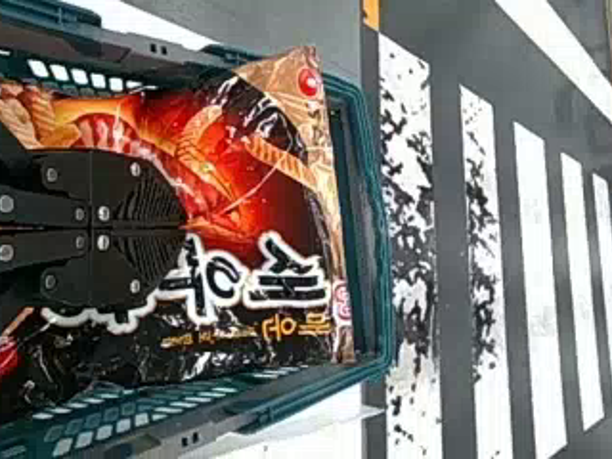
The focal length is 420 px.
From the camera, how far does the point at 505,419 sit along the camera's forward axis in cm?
230.3

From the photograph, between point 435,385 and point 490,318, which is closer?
point 435,385

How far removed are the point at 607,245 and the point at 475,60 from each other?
283.9 centimetres

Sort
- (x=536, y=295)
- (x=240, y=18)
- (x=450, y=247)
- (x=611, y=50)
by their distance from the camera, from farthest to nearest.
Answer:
(x=611, y=50) > (x=536, y=295) > (x=450, y=247) > (x=240, y=18)

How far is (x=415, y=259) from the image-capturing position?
1876mm

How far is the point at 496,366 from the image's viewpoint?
229.1cm

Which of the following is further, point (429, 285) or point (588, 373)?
point (588, 373)

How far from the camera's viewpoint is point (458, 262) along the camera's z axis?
2.122 meters

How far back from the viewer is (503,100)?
273.3 cm

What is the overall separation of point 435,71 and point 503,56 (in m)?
1.022

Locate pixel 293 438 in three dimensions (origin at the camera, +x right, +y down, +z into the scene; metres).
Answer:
(-0.012, 0.212, 0.419)

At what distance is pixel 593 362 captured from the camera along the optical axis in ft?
11.317

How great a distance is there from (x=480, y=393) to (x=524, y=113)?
6.602 ft

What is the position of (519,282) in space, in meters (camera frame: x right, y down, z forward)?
(1.364, 0.337, 2.610)

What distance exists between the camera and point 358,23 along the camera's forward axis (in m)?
1.778

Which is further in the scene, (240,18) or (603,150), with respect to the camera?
(603,150)

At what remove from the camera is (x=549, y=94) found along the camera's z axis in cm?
338.6

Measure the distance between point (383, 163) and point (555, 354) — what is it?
2.158 meters

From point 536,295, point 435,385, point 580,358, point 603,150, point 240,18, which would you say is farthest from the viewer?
point 603,150

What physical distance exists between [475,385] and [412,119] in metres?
1.396

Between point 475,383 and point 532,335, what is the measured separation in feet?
2.661

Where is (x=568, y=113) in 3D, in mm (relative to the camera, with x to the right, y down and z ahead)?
(2409, -1062, 3708)

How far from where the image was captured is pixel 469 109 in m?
2.383
